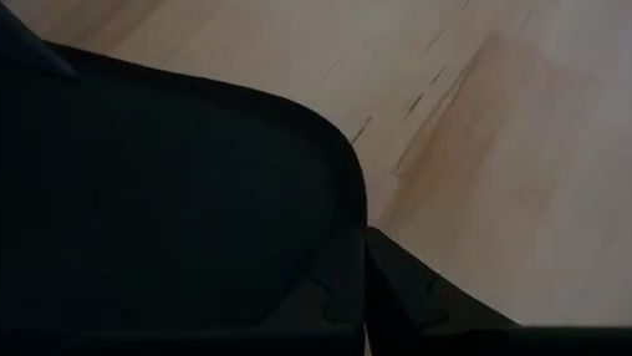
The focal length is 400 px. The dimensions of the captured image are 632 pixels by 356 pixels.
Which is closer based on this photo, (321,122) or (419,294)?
(419,294)

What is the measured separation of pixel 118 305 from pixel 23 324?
0.025 metres

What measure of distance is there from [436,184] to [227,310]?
0.248ft

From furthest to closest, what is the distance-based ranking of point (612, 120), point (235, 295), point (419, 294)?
1. point (612, 120)
2. point (235, 295)
3. point (419, 294)

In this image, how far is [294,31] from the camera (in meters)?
0.150

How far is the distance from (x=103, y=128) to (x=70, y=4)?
0.063 metres

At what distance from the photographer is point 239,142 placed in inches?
5.01

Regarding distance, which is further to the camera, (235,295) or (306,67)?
(306,67)

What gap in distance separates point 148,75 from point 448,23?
0.111 metres

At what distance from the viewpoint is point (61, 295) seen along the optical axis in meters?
0.110

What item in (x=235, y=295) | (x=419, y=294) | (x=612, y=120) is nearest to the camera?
(x=419, y=294)

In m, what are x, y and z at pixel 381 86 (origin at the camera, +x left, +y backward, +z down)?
(-0.023, -0.143, -0.033)

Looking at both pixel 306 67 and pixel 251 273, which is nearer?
pixel 251 273

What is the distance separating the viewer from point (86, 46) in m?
0.146

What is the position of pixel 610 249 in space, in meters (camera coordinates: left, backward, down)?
(-0.094, -0.126, 0.023)

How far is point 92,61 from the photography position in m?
0.134

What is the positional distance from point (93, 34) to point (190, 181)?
7.4 cm

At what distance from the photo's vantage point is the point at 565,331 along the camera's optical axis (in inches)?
1.36

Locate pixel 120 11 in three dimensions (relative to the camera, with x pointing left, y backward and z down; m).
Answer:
(0.073, -0.151, -0.062)

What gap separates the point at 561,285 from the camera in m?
0.122

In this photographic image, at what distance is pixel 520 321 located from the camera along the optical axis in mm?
118

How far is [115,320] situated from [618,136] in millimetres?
172

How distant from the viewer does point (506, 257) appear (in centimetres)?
12.4
